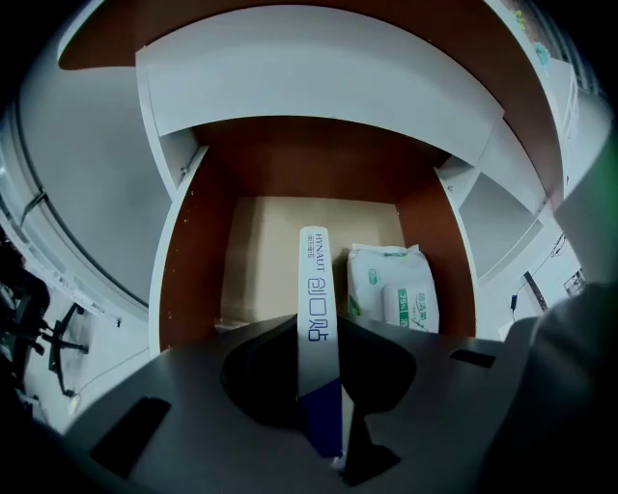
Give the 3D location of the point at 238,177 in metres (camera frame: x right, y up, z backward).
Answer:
(-0.094, 0.088, -0.169)

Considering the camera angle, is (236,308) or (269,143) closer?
(269,143)

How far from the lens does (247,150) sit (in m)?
0.13

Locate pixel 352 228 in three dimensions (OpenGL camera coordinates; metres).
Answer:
(0.063, 0.025, -0.210)

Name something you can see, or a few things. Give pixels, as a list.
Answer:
- open drawer (183, 281)

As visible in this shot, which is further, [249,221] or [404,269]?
[249,221]

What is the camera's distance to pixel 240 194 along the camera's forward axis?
0.20 meters

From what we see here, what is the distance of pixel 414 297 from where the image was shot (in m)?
0.14

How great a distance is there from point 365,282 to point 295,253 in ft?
0.31

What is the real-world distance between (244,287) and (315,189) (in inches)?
6.51

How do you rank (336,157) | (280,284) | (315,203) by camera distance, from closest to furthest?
(336,157) < (280,284) < (315,203)

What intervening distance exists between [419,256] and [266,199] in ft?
0.75

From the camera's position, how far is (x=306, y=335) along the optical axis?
0.08 metres

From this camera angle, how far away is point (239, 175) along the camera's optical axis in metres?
0.17

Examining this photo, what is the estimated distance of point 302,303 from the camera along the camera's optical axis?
8.9cm

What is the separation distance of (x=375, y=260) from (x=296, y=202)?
138mm

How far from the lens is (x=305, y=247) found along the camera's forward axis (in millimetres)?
103

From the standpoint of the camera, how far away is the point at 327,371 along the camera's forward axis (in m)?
0.07
